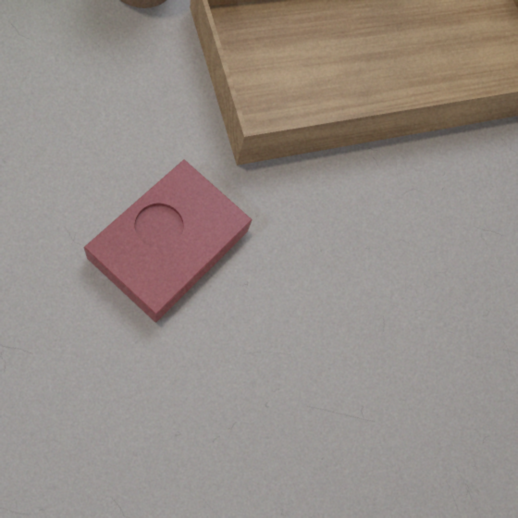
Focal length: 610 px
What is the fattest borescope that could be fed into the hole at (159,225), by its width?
1.0 inches
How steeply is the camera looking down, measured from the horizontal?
68 deg
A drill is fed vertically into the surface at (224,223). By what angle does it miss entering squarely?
0 deg
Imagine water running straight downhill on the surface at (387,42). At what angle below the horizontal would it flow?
0 deg
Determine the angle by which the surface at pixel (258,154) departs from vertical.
0 deg
